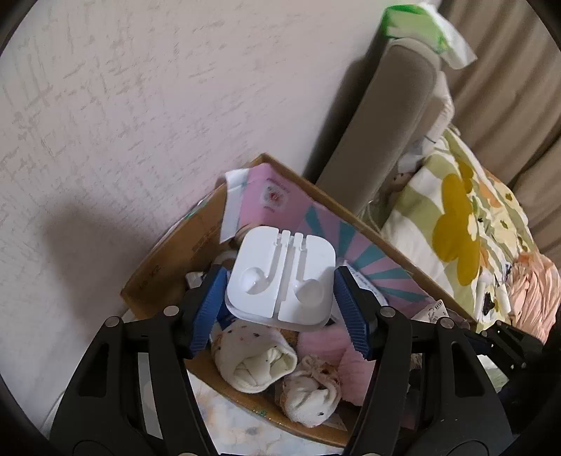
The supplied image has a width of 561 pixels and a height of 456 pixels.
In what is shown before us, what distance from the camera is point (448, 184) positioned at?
394mm

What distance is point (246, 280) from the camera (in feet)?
0.37

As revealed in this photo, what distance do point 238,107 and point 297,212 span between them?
0.12 m

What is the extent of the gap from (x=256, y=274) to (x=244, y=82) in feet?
0.46

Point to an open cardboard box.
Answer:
(157, 276)

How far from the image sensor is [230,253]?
0.23m

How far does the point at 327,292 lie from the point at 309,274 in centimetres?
1.4

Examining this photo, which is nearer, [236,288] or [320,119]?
[236,288]

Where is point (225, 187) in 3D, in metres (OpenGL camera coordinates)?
(-0.049, 0.033, -0.187)

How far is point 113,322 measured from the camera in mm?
60

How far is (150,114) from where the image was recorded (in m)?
0.09

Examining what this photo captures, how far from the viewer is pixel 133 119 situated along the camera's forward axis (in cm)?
8.3

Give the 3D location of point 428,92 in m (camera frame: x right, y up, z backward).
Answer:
(0.192, 0.171, -0.190)

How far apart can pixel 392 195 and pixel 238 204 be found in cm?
44.6

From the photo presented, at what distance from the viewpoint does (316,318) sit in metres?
0.10

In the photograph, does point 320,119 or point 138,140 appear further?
point 320,119

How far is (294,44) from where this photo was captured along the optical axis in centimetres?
14.8

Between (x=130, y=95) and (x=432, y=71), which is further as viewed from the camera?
(x=432, y=71)

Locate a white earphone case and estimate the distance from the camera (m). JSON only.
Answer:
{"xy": [284, 259], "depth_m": 0.117}
